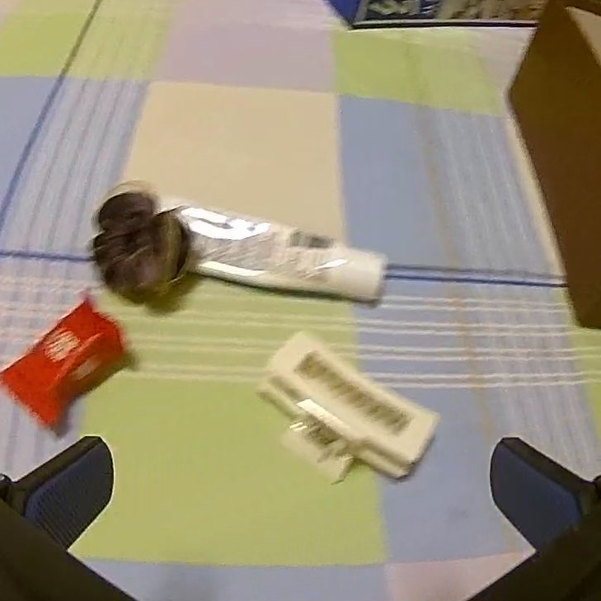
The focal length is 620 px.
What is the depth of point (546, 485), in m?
0.11
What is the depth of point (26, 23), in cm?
46.4
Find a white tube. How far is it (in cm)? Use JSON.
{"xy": [241, 250], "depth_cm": 35.7}
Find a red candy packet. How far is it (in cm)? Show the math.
Location: (68, 361)
Edge pixels: (41, 337), (91, 386)
Span in the image = √((91 - 41)² + (386 - 337)²) = 70 px
True span ≈ 3.5 cm
Distance = focal length × true span / span in the image = 620 × 3.5 / 70 = 31.0 cm
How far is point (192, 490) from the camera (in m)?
0.28
